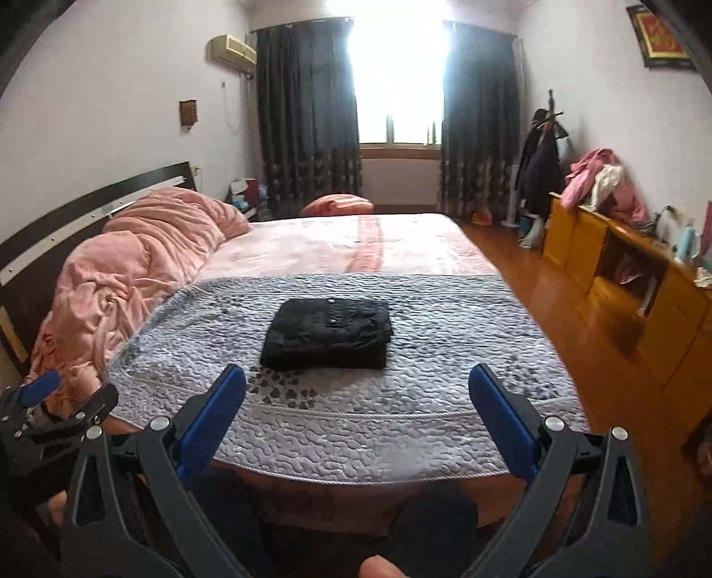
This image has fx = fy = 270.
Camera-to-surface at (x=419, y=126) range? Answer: 3.02 meters
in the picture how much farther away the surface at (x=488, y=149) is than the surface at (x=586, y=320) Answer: 1.48 meters
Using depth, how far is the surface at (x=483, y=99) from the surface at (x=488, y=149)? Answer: 0.70 meters
